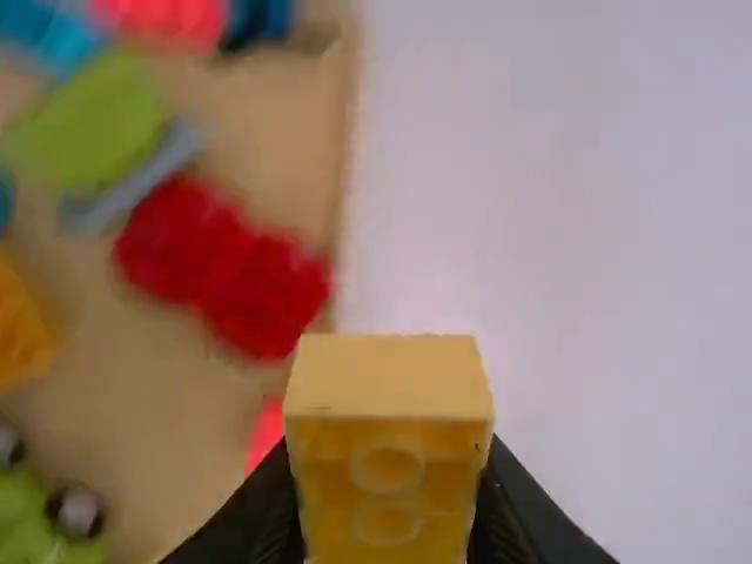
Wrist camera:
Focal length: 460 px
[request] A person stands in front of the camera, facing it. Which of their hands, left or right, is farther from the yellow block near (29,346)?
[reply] left
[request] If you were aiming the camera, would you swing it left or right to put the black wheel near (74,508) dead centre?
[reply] left
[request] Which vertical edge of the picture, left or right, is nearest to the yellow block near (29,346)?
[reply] left
